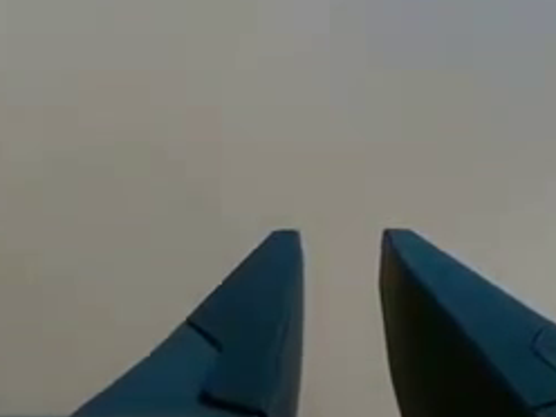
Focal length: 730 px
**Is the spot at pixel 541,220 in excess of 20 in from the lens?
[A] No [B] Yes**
A

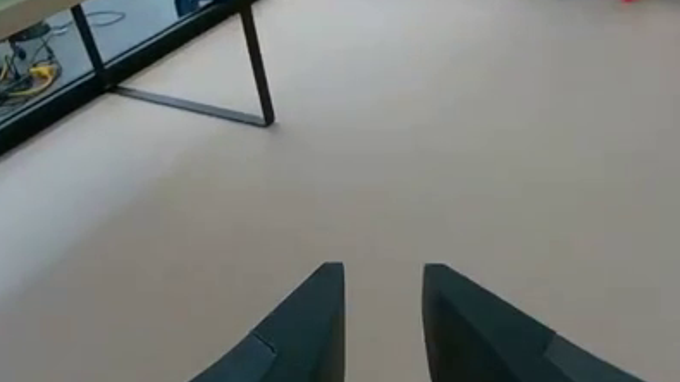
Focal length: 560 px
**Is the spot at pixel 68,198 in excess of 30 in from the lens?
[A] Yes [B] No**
B

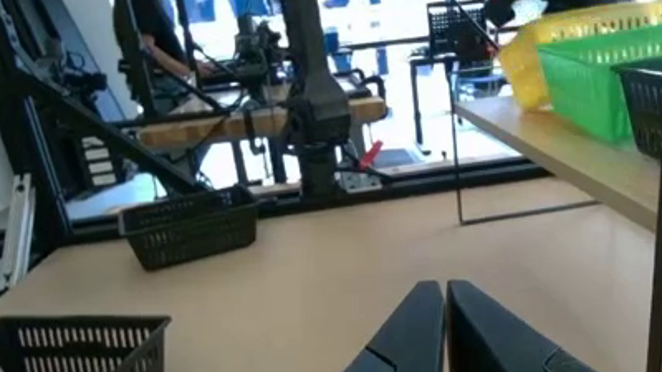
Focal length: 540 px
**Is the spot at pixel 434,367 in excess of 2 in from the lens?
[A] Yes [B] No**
A

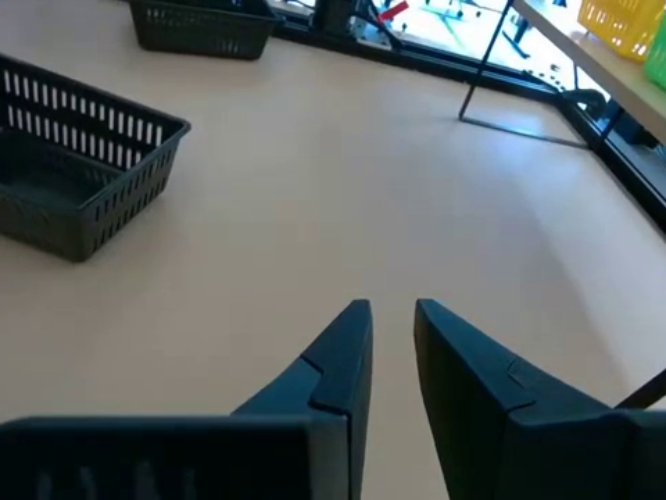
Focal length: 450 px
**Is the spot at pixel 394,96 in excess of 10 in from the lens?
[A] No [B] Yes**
B

